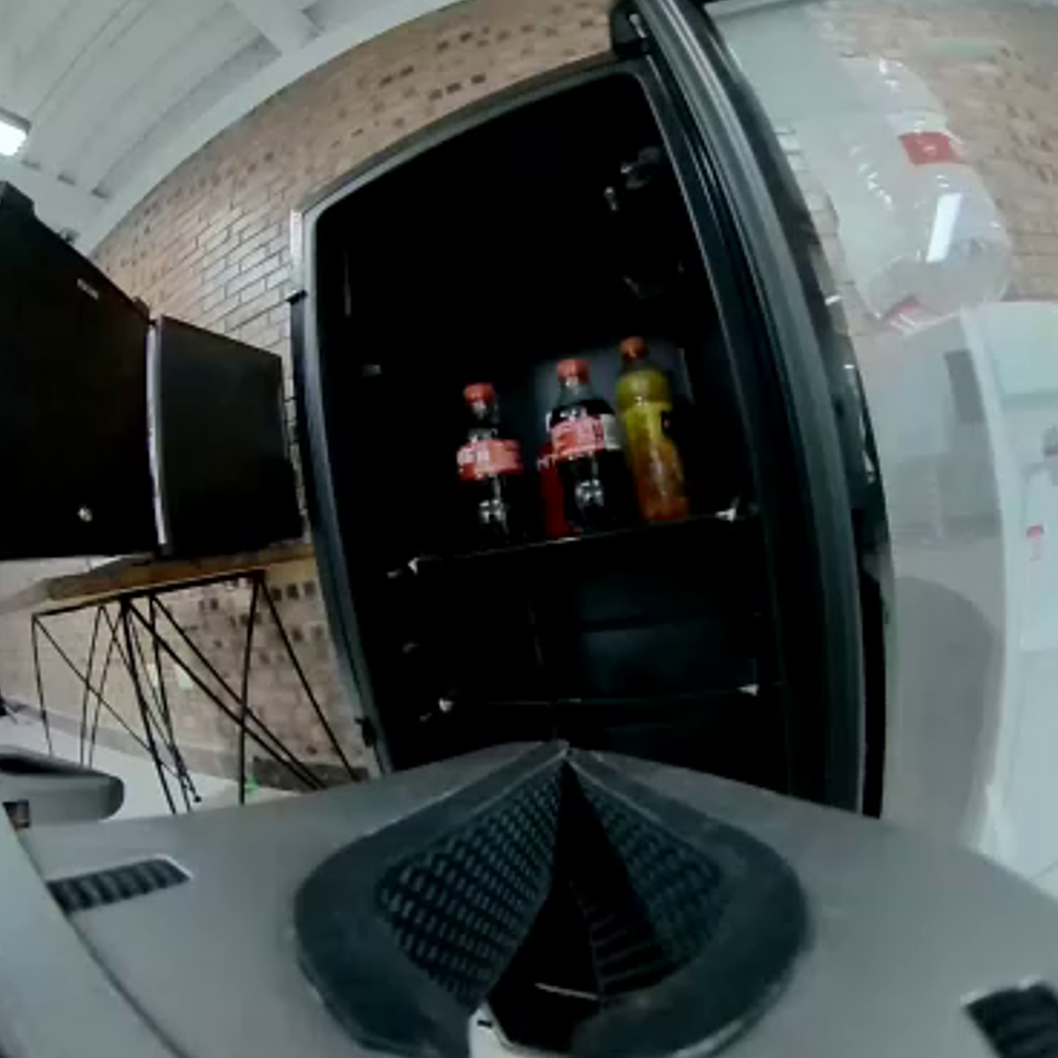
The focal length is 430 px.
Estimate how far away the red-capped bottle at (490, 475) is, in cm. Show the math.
Actual size ≈ 15.8 cm
Edges: (486, 383), (494, 544)
Size in pixels = √((494 - 486)² + (544 - 383)²) = 161 px
Depth = focal length × actual size / size in pixels = 430 × 15.8 / 161 = 42.2 cm
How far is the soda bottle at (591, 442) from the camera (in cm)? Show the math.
Actual size ≈ 6.4 cm
Edges: (552, 450), (622, 436)
Size in pixels = √((622 - 552)² + (450 - 436)²) = 71 px
Depth = focal length × actual size / size in pixels = 430 × 6.4 / 71 = 38.8 cm
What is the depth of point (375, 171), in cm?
29.6
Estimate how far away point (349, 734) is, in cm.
107.4
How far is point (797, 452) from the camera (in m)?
0.173
